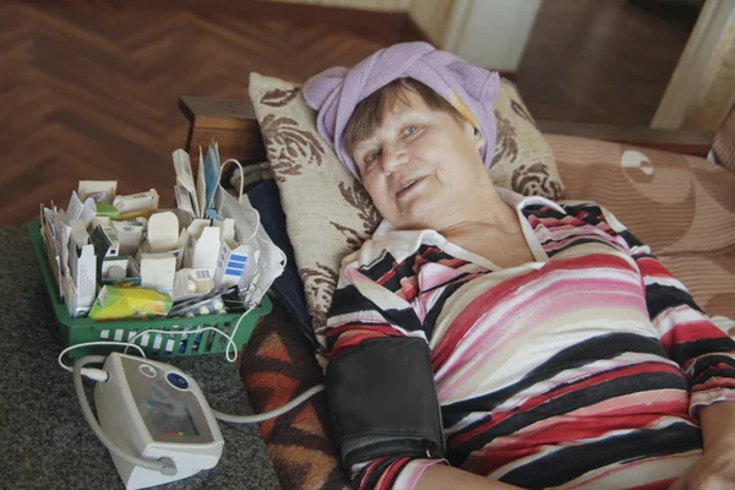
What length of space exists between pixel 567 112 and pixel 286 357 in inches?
109

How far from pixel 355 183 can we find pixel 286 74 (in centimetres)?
197

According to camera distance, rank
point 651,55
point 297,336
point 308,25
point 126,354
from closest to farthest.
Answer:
point 126,354
point 297,336
point 308,25
point 651,55

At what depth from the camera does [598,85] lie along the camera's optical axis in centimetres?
409

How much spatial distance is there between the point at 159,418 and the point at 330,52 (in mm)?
2954

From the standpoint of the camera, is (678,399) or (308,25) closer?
(678,399)

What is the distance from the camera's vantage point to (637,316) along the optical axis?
1303mm

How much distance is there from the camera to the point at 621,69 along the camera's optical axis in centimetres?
438

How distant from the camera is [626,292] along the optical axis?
131 centimetres

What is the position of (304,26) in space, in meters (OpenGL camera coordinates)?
(-0.32, 1.10, -3.91)

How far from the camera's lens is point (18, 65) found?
9.29ft

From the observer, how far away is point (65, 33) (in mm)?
3156

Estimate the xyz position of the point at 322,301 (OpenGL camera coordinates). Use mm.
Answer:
(-77, -99, -1340)

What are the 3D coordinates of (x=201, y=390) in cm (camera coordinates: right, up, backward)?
(-25, -21, -114)

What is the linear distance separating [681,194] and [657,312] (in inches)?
26.7

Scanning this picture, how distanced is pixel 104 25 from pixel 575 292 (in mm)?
2716

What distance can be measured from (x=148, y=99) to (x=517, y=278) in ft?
6.48

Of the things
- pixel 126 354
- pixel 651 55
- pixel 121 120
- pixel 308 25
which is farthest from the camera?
pixel 651 55

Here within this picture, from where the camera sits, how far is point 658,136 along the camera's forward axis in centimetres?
208

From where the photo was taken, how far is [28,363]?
109cm

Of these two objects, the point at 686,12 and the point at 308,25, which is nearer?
the point at 308,25

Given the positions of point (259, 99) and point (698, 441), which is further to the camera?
point (259, 99)

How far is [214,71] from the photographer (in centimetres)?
319
